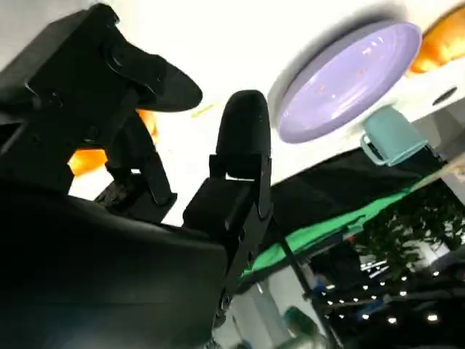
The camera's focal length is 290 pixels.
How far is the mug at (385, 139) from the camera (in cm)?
51.0
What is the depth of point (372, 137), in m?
0.554
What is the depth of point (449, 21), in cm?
34.7
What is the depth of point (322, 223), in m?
0.985
